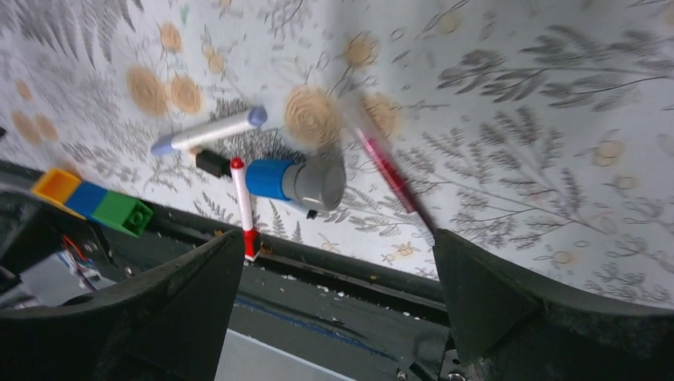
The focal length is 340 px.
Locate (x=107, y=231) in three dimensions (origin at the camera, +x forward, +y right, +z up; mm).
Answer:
(411, -280, -45)

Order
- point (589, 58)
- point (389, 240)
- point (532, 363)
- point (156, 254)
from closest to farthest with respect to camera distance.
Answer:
point (532, 363), point (589, 58), point (389, 240), point (156, 254)

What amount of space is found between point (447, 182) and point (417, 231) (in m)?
0.043

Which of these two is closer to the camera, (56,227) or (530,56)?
(530,56)

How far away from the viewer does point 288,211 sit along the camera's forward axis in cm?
27.3

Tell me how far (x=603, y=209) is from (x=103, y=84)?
1.206 ft

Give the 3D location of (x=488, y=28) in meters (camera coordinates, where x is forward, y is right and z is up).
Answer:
(0.160, 0.069, 0.078)

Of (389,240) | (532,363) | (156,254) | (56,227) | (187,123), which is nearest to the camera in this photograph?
(532,363)

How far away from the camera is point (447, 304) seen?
13.0 centimetres

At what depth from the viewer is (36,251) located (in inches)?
16.60

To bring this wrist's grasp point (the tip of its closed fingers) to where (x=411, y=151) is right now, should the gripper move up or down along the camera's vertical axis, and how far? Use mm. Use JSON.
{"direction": "up", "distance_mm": 44}

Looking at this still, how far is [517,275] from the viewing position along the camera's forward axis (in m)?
0.090

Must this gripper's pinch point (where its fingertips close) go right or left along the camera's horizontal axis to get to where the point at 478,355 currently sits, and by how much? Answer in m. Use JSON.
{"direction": "right", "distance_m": 0.042}

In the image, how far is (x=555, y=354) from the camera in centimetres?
6.5

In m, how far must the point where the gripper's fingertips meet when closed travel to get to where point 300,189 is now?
0.074

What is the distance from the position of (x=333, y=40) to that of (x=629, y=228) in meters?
0.187

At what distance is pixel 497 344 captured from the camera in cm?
9.0

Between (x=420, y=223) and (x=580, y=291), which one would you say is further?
(x=420, y=223)

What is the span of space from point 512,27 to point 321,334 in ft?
0.962

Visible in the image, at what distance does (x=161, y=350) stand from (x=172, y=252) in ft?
1.070

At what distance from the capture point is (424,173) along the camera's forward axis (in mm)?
210

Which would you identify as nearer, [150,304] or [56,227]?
[150,304]

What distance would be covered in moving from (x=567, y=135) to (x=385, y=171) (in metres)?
0.095

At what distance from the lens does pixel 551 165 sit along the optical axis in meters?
0.179

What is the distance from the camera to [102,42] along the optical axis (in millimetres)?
262

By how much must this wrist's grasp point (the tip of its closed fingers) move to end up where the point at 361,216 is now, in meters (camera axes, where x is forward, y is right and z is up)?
(0.096, 0.016, 0.003)

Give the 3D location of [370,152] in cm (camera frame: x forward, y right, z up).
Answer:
(20.9, 1.8, 2.5)
